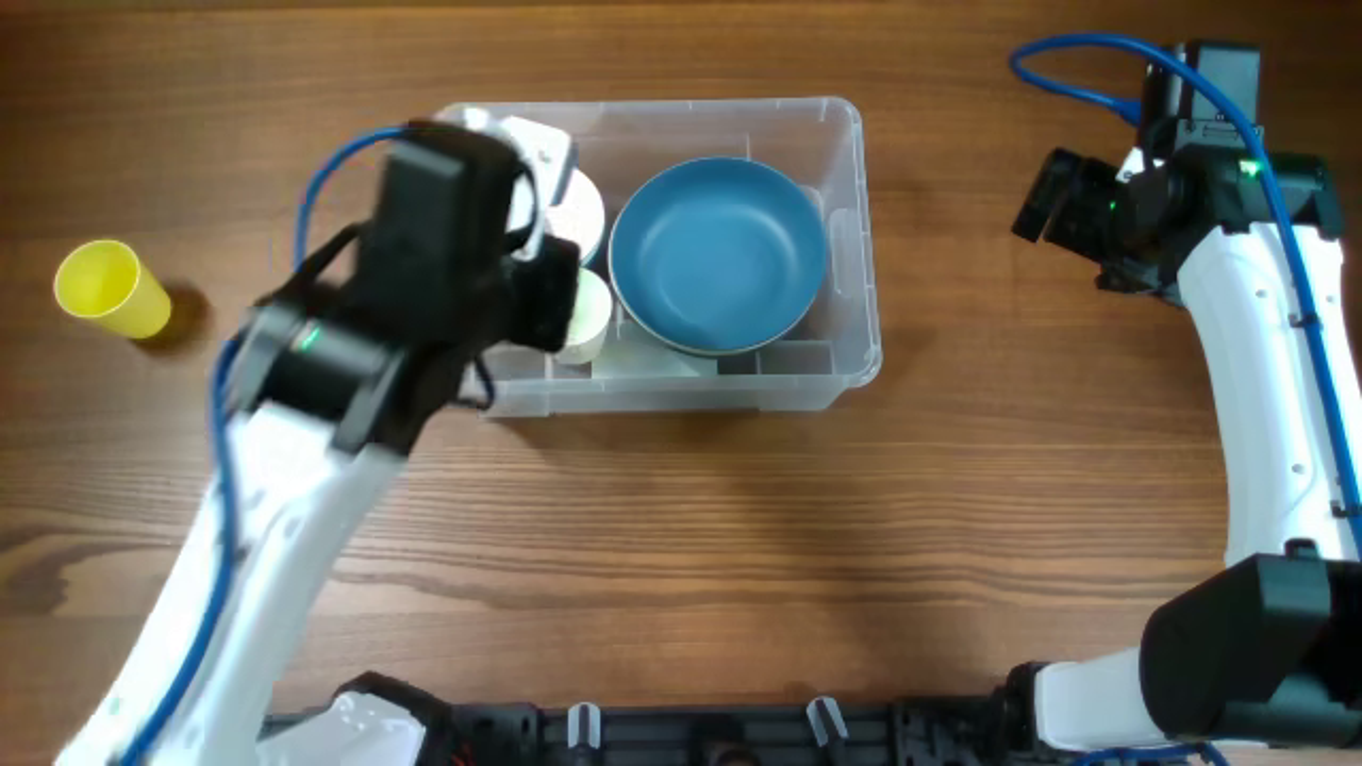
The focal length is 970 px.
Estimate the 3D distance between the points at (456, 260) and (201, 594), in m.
0.18
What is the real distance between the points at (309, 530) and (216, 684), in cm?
6.8
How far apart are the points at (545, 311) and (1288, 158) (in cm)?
41.3
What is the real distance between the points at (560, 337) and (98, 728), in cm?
30.0
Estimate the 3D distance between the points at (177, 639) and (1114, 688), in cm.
50.3
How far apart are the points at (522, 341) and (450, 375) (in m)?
0.14
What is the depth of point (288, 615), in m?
0.41
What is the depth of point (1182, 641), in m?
0.47
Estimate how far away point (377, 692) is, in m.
0.69
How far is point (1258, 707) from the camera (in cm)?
44.5
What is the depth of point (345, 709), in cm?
64.8
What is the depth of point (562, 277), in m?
0.56
